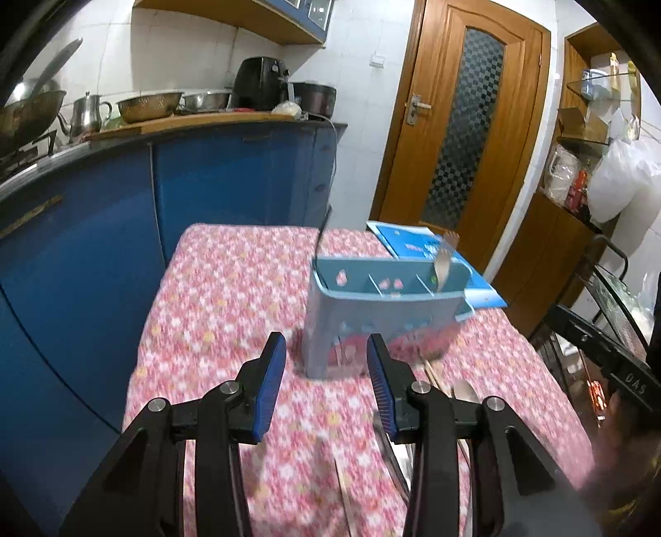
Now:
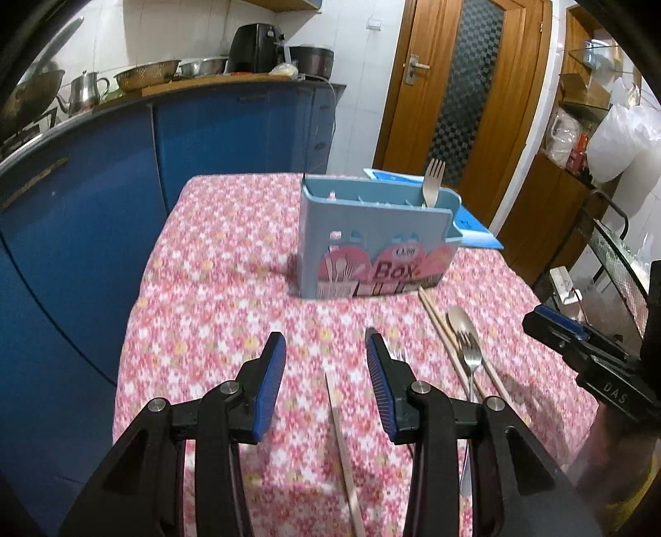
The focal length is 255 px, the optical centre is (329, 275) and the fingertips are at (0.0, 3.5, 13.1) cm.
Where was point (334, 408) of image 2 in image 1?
[343, 489]
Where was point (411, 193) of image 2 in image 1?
[422, 268]
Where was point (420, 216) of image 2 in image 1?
[434, 303]
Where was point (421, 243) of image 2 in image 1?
[432, 324]
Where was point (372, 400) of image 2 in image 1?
[379, 479]
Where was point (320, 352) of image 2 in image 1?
[329, 437]
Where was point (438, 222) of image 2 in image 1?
[451, 305]
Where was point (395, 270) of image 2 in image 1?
[404, 352]
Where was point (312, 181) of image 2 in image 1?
[322, 262]
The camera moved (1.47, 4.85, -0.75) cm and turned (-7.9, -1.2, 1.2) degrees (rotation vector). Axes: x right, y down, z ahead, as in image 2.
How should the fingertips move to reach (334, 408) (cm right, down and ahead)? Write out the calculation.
Match in image 1: (343, 489)
Lens distortion: too large to triangulate
Depth: about 18.6 cm
Right of the camera: about 0.4 cm
Down from the camera: about 10.7 cm
Offset = (right, down, depth) - fingertips = (0.4, 10.7, 18.6) - (0.0, 3.5, 13.1) = (0.4, 7.2, 5.5) cm
Between the fingers? no
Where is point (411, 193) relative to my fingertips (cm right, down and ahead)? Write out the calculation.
Match in image 1: (422, 268)
Lens distortion: too large to triangulate
Depth: about 27.7 cm
Right of the camera: about 9.6 cm
Down from the camera: about -9.7 cm
Offset = (right, down, depth) - fingertips = (9.6, -9.7, 27.7) - (0.0, 3.5, 13.1) = (9.6, -13.2, 14.6) cm
Between the fingers? no
